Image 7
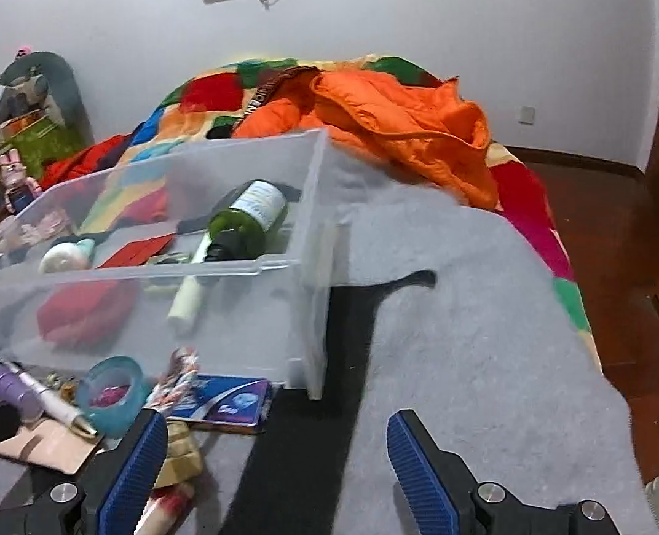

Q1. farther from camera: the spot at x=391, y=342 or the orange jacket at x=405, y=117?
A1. The orange jacket at x=405, y=117.

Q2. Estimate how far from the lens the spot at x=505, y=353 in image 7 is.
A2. 7.0 in.

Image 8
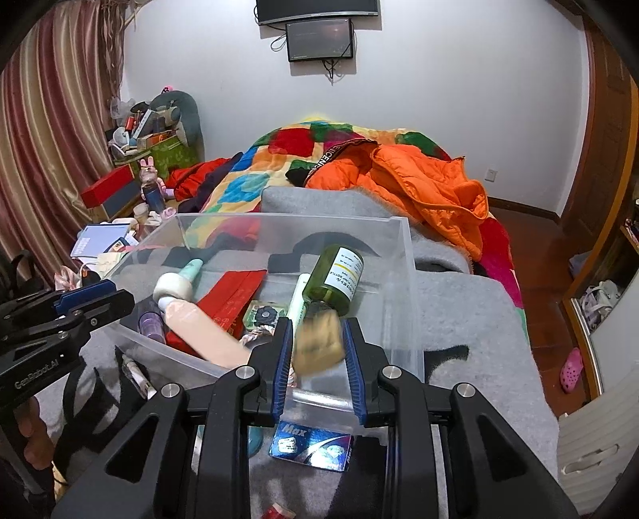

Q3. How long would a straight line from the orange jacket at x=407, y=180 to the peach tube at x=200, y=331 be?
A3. 14.9 in.

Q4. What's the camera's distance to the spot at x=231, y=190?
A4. 25.5 in.

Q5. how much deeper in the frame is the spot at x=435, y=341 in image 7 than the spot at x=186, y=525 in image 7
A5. 2.8 in.

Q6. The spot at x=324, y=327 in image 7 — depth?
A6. 7.6 in.

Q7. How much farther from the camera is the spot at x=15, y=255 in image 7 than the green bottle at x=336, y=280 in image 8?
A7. 1.7 in.

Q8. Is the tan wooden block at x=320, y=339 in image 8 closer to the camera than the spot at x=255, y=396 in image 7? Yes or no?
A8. Yes.

